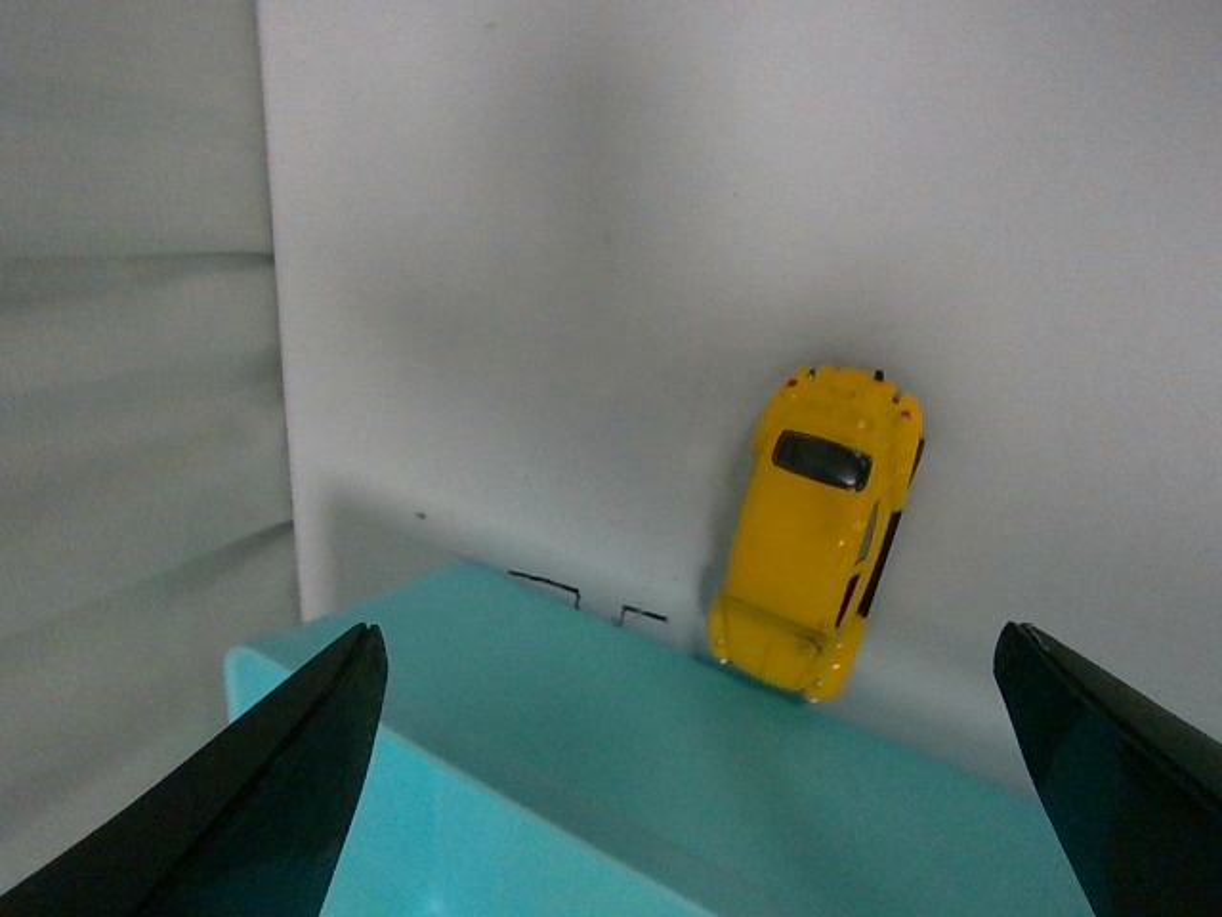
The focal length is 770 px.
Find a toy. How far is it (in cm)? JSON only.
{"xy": [837, 440], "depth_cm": 20.8}
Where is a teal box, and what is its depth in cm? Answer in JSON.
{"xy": [566, 768], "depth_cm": 21.1}
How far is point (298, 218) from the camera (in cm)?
32.3
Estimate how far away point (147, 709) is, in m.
0.325
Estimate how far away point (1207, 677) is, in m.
0.207
